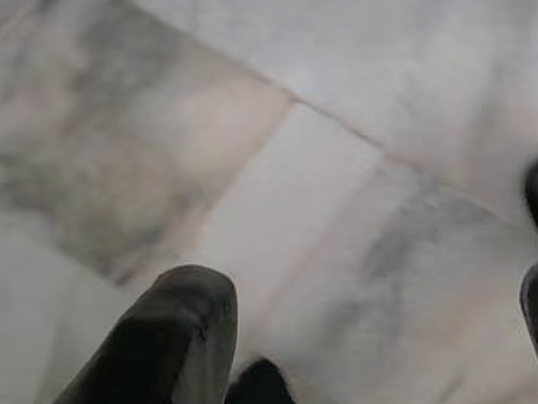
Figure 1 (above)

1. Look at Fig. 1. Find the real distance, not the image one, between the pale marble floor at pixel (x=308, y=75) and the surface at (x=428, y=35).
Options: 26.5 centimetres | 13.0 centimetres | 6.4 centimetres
13.0 centimetres
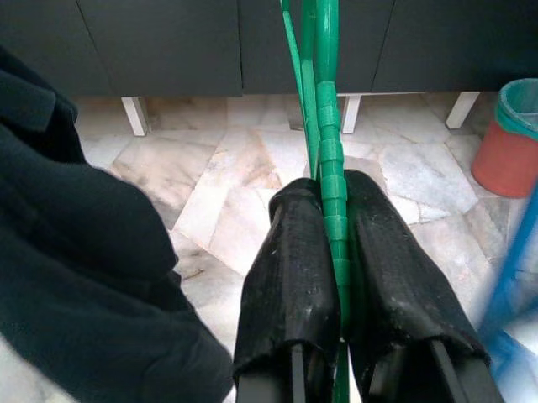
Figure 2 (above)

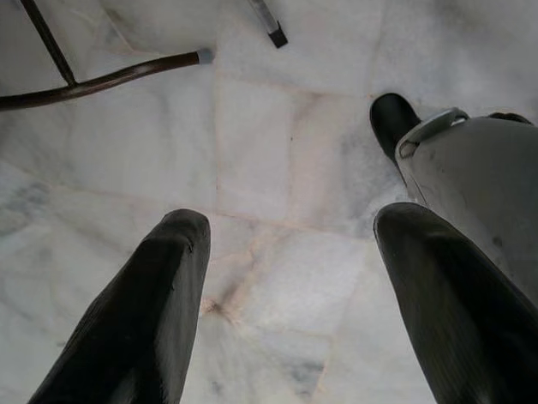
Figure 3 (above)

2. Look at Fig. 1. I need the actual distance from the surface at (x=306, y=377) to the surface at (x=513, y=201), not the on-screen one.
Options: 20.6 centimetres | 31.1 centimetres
31.1 centimetres
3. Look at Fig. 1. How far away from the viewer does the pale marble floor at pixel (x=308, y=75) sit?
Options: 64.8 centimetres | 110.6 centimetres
64.8 centimetres
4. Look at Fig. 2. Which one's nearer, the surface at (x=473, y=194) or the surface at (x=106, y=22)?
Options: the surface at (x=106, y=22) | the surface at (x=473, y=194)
the surface at (x=106, y=22)
